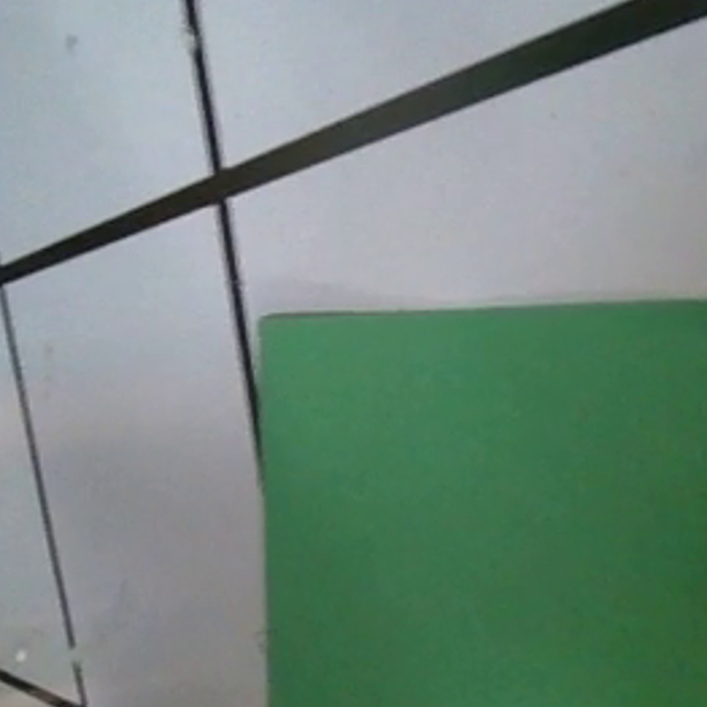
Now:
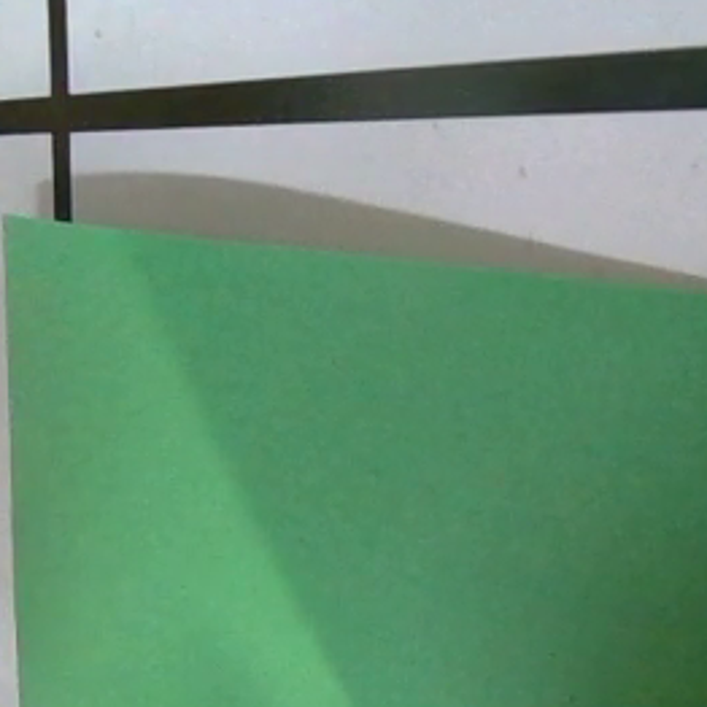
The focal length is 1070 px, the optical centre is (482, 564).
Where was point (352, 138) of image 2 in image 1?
[430, 136]
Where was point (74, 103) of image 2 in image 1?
[227, 176]
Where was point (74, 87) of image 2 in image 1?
[226, 163]
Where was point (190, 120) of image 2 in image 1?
[313, 160]
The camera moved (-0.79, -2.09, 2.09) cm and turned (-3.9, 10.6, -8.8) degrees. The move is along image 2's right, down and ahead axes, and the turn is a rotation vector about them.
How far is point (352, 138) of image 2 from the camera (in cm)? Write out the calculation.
In image 1: (430, 136)
Lens distortion: small
With the camera's turn undone = (430, 136) rotated by (3.9, -10.6, 8.8) degrees = (300, 20)
Disparity in y = 20 - 138 = -118 px
Pixels from centre = 20 - 564 = -544 px
Depth = (focal length * move down - pixels from centre * move ahead) / disparity = (1070 * (-2.09) - (-544) * 2.09) / (-118) = (-2236.3 - (-1136.96)) / (-118) = -1099.34 / (-118) = 9.3 cm
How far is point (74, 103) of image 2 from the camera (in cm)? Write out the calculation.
In image 1: (227, 176)
Lens distortion: small
With the camera's turn undone = (227, 176) rotated by (3.9, -10.6, 8.8) degrees = (71, 11)
Disparity in y = 11 - 103 = -92 px
Pixels from centre = 11 - 564 = -553 px
Depth = (focal length * move down - pixels from centre * move ahead) / disparity = (1070 * (-2.09) - (-553) * 2.09) / (-92) = (-2236.3 - (-1155.77)) / (-92) = -1080.53 / (-92) = 11.7 cm
